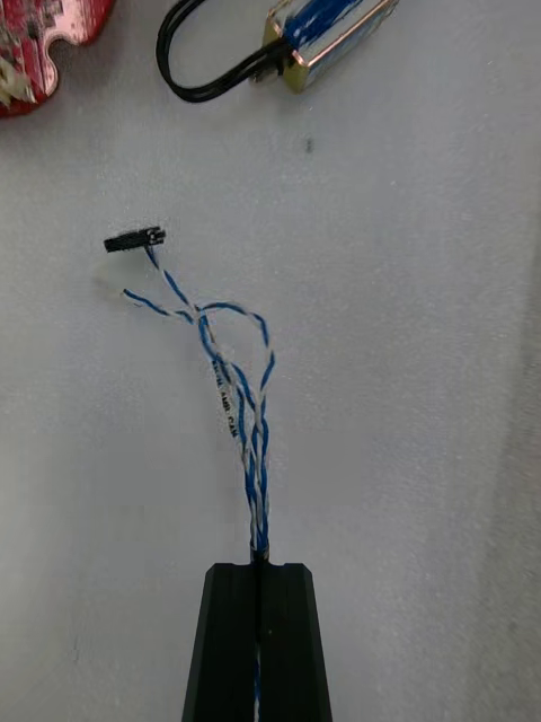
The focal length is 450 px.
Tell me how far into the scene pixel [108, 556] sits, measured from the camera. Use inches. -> 4.8in
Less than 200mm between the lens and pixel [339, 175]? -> Yes
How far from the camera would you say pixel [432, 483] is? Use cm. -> 12.6cm
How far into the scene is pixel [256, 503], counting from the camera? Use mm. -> 124mm
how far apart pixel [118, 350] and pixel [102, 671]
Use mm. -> 88mm
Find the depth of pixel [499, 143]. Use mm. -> 122mm
